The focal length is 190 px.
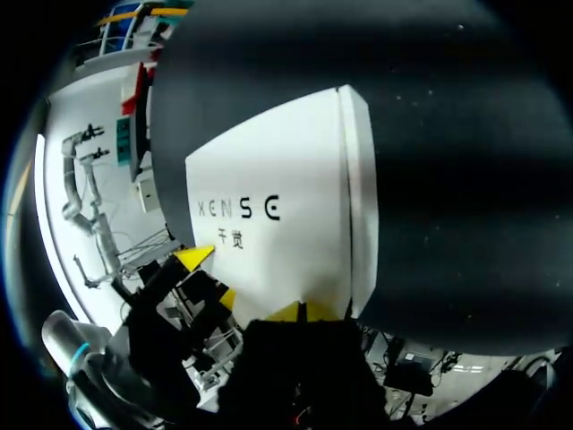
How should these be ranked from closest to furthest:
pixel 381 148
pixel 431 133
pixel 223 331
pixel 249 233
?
pixel 431 133 → pixel 381 148 → pixel 249 233 → pixel 223 331

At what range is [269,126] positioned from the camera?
10.3 cm

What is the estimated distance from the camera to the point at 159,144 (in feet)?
1.211

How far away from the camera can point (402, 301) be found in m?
0.133

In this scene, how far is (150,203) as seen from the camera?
78.15 inches

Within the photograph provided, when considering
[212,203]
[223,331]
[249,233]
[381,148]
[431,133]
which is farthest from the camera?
[223,331]

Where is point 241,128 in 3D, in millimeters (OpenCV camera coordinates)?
(-43, -74, 119)

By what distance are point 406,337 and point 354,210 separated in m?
0.150

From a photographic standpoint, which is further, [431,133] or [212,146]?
[212,146]

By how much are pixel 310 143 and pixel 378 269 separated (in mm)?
107

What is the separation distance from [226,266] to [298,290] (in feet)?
0.271

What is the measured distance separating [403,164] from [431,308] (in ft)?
0.384

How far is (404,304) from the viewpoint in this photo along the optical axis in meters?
0.133

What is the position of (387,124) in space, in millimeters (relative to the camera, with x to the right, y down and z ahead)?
(56, -68, 97)

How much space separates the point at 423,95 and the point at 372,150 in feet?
0.178

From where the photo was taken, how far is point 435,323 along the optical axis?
11.8cm

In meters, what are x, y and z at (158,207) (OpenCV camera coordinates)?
(-2.015, -0.320, 2.099)

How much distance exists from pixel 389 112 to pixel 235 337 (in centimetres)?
392.4

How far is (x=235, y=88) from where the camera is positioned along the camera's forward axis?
15.7cm

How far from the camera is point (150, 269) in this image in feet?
4.622

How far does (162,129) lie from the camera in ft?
1.097

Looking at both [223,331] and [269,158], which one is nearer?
[269,158]
